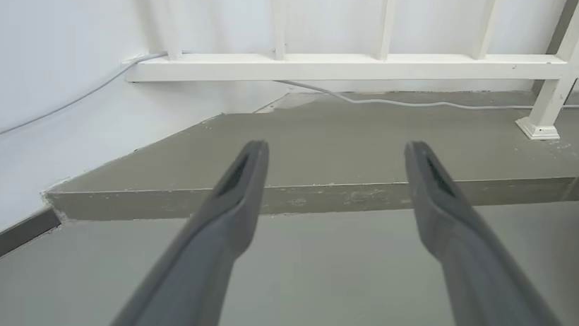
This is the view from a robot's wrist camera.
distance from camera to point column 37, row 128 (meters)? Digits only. 0.58
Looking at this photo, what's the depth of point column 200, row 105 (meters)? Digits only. 0.79
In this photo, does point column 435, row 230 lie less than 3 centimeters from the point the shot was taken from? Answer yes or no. no
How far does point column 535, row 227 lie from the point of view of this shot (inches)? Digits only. 25
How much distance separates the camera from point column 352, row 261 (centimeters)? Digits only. 61
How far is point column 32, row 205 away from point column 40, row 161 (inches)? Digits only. 3
